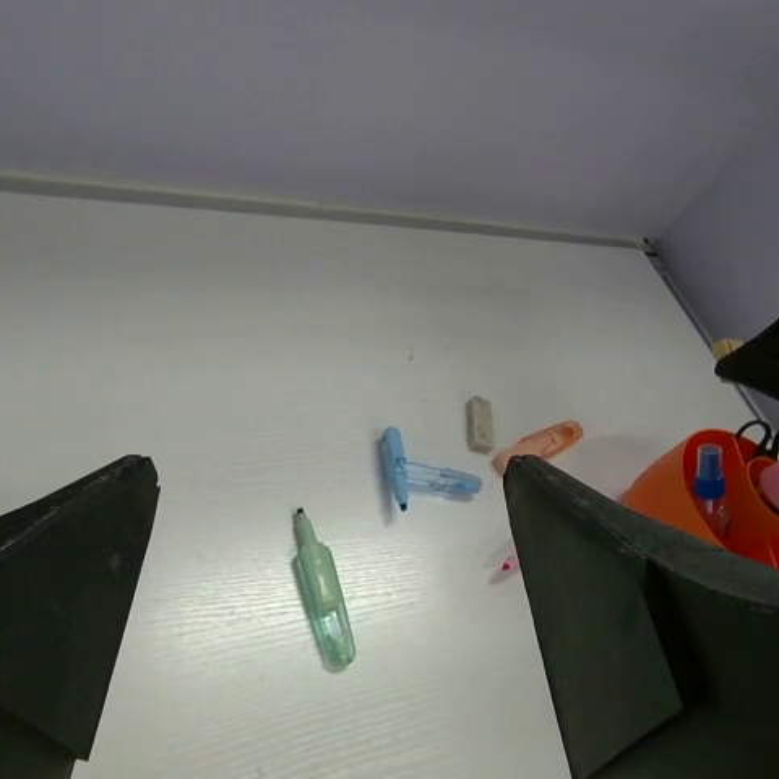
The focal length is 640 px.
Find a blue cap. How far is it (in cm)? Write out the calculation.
Position in the image: (711, 453)
Endpoints: (709, 445), (709, 499)
Size in the image = 499 − 445 = 54 px
Real size ≈ 4.3 cm
Distance = focal length × real size / size in the image = 640 × 4.3 / 54 = 51.0 cm
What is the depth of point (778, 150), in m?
0.79
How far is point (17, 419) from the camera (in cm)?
45.2
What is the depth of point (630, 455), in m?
0.65
